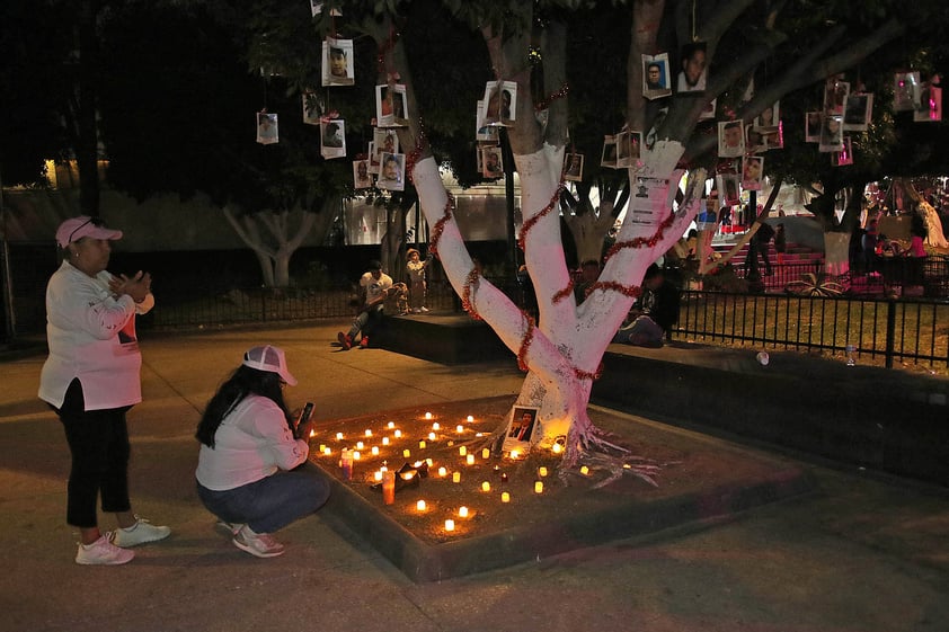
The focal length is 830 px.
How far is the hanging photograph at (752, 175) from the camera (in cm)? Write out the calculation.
Edges: (753, 156), (751, 191)
Physical size ≈ 32.6 cm
Size in the image = sqrt((753 - 751)^2 + (191 - 156)^2) = 35 px
Depth = focal length * physical size / size in the image = 830 * 32.6 / 35 = 773.1 cm
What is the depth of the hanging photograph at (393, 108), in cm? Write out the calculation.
Edges: (391, 84), (391, 128)
Physical size ≈ 33.0 cm
Size in the image = 128 - 84 = 44 px
Depth = focal length * physical size / size in the image = 830 * 33.0 / 44 = 622.5 cm
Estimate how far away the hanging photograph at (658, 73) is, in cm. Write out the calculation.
Edges: (654, 55), (657, 99)
Physical size ≈ 32.0 cm
Size in the image = sqrt((657 - 654)^2 + (99 - 55)^2) = 44 px
Depth = focal length * physical size / size in the image = 830 * 32.0 / 44 = 603.6 cm
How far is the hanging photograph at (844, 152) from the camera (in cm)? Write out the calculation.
Edges: (845, 136), (845, 166)
Physical size ≈ 31.2 cm
Size in the image = 166 - 136 = 30 px
Depth = focal length * physical size / size in the image = 830 * 31.2 / 30 = 863.2 cm
